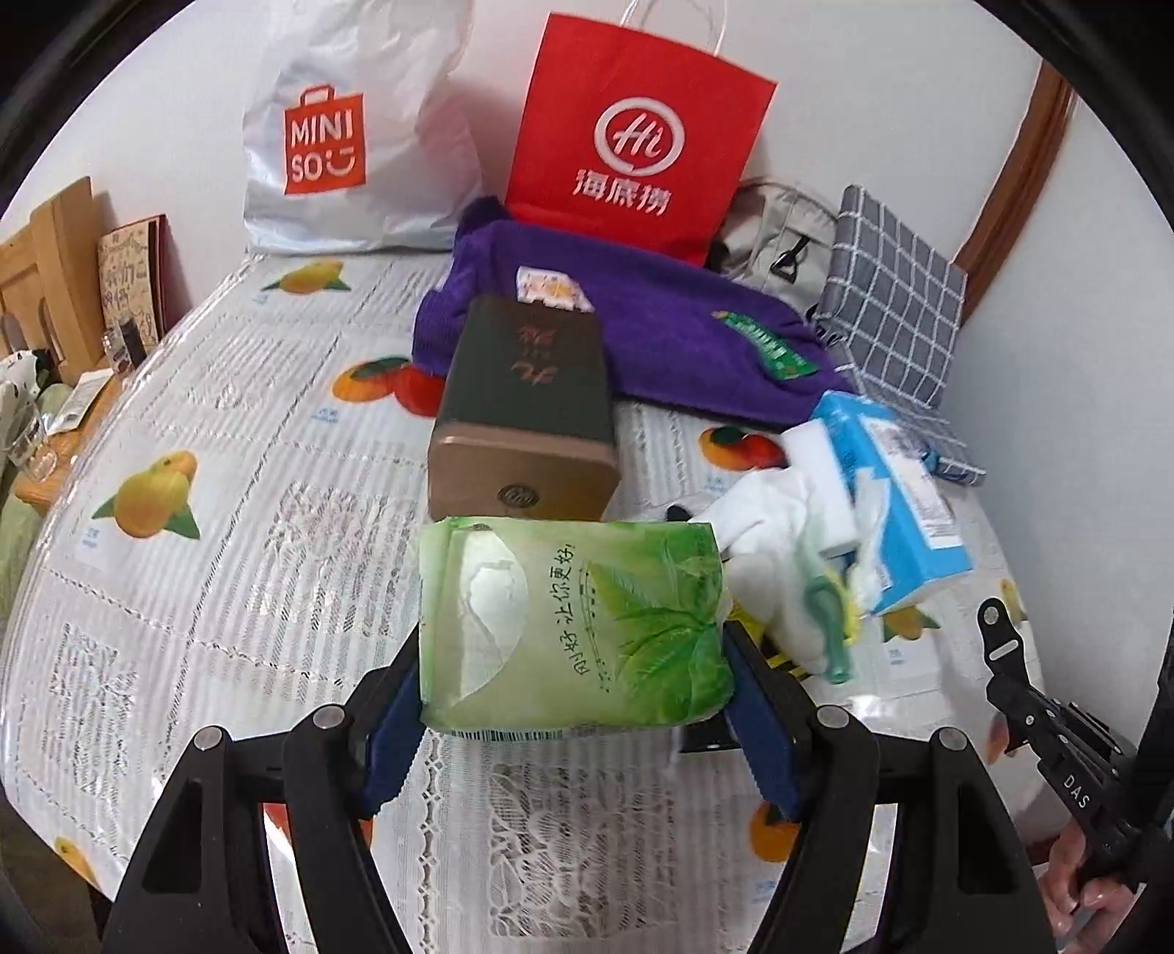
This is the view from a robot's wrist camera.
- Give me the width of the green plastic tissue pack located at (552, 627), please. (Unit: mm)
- The green plastic tissue pack located at (552, 627): about 48 mm.
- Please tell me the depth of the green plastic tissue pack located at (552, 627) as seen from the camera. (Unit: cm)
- Somewhere near 9.5 cm.
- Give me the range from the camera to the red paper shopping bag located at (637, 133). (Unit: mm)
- That's 315 mm.
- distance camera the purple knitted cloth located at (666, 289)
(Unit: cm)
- The purple knitted cloth located at (666, 289) sits about 42.1 cm away.
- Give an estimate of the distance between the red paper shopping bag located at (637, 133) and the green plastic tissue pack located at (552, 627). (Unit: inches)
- Close to 17.5 in.
